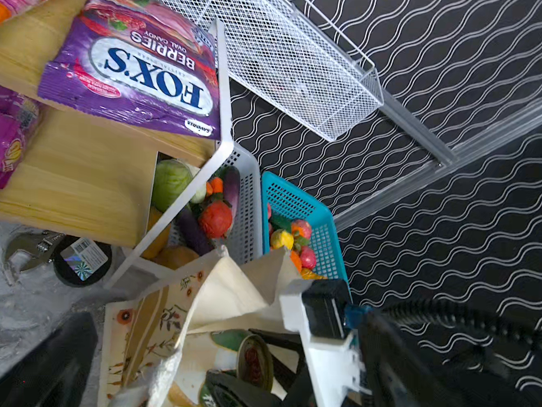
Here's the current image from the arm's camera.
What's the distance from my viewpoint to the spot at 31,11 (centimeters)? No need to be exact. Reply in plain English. The distance between the lens and the spot at 31,11 is 16 centimeters.
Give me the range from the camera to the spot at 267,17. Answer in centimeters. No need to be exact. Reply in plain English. The camera is separated from the spot at 267,17 by 33 centimeters.
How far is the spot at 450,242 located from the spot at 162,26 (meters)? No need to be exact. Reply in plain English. Taking depth into account, the spot at 450,242 and the spot at 162,26 are 0.82 meters apart.
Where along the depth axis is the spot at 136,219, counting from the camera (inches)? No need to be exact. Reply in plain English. From the lens, the spot at 136,219 is about 13 inches away.
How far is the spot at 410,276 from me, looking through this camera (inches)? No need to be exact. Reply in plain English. The spot at 410,276 is at a depth of 33 inches.
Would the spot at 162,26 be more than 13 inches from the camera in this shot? no
